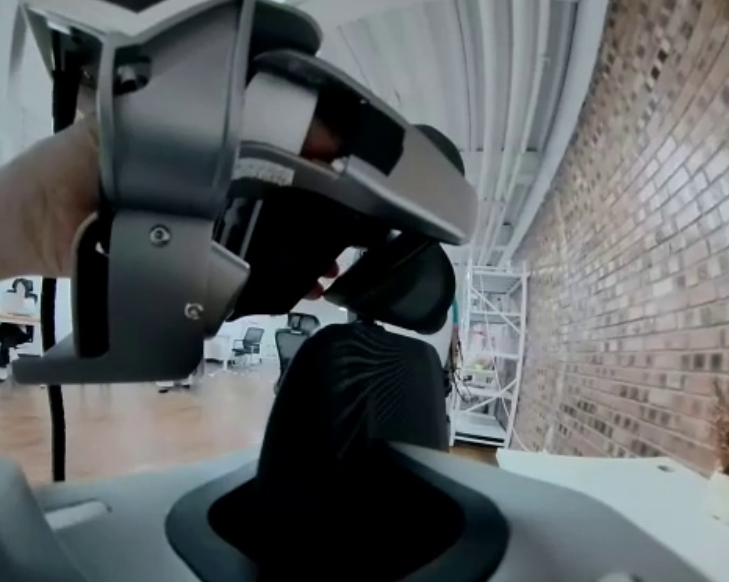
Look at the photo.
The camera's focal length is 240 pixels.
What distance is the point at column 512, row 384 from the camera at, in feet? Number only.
6.7
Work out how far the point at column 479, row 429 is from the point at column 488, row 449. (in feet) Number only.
1.0
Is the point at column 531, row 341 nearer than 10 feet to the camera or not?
Yes
